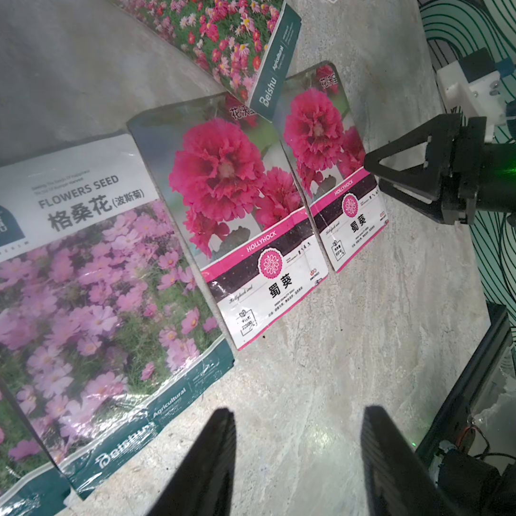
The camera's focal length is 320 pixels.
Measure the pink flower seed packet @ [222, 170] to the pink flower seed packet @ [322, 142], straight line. 115 millimeters
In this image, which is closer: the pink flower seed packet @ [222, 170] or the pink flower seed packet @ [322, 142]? the pink flower seed packet @ [222, 170]
